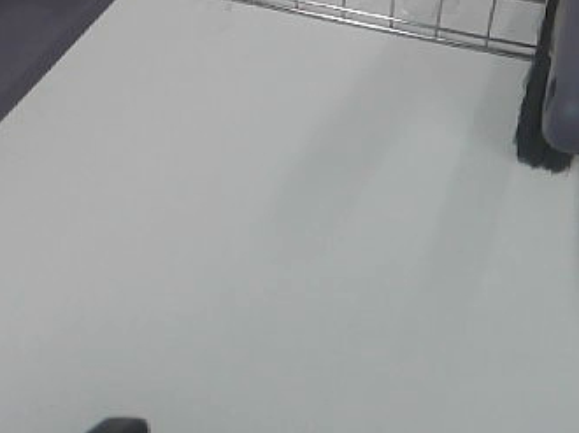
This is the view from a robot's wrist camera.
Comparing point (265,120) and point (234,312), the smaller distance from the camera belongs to point (234,312).
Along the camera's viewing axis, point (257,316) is 47.0 cm out.
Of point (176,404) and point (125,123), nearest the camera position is point (176,404).
